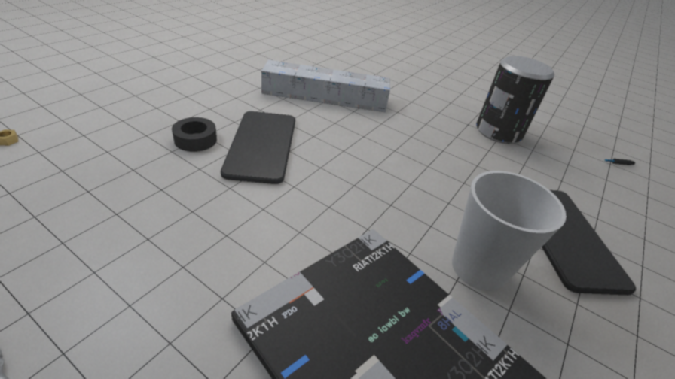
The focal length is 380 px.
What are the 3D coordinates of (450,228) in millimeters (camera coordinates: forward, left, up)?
(423, -126, -44)

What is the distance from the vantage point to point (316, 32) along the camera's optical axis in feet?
2.846

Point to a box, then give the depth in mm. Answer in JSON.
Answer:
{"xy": [325, 86], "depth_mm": 594}

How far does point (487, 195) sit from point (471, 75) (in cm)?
49.2

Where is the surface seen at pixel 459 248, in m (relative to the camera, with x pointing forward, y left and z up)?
(0.358, -0.115, -0.056)

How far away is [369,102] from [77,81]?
44.6cm

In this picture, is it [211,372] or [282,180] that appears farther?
[282,180]

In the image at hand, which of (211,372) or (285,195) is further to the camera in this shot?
(285,195)

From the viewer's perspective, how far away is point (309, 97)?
0.609 m

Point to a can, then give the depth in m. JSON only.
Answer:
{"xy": [514, 98], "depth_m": 0.532}

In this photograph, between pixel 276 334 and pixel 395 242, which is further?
pixel 395 242

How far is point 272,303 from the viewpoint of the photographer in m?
0.313

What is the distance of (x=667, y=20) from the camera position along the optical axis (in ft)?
4.565

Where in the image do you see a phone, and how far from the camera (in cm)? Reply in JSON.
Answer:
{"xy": [260, 148], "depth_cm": 48.5}

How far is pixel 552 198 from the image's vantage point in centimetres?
33.2

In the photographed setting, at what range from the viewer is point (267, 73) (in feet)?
1.938

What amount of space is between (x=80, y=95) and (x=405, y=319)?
21.37 inches

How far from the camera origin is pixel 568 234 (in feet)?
1.392

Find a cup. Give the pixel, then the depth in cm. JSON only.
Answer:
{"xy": [499, 241], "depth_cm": 31.1}

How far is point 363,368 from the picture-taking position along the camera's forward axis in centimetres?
28.0

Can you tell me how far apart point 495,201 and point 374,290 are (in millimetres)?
146
